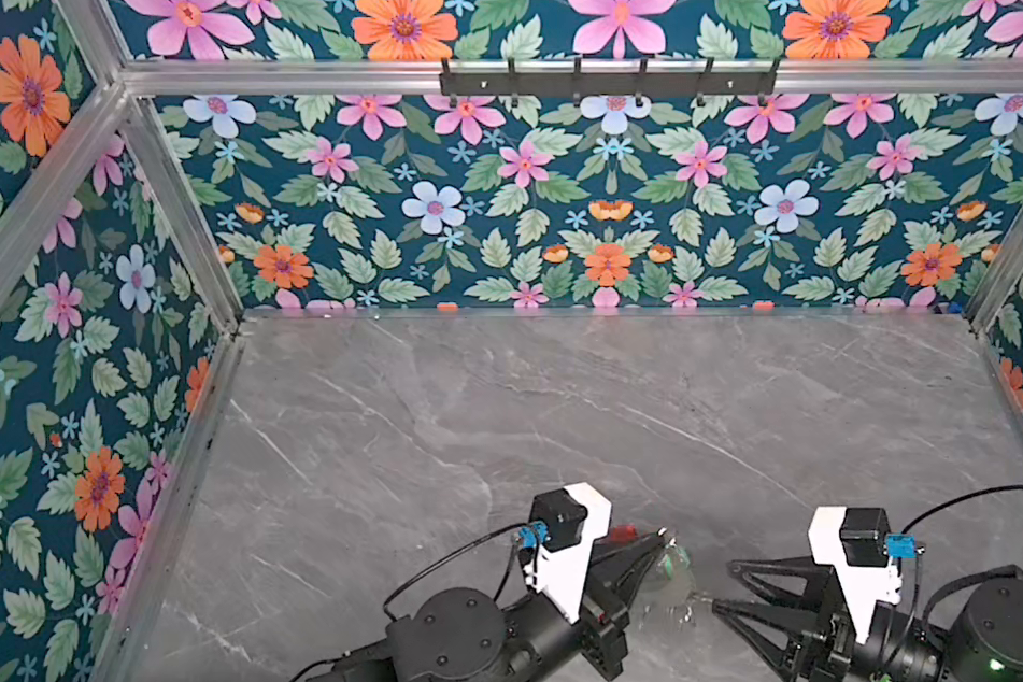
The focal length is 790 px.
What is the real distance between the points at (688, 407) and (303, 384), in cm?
56.2
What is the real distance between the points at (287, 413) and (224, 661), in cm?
34.6
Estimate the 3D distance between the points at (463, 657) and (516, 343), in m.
0.767
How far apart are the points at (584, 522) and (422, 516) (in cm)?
52.7
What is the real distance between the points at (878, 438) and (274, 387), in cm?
86.2
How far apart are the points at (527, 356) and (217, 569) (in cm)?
50.6
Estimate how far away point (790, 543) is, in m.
0.978
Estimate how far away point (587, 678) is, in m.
0.877
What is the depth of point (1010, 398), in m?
1.193
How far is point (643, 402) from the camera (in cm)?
112.8
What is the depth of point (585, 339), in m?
1.204
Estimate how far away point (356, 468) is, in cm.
105.0
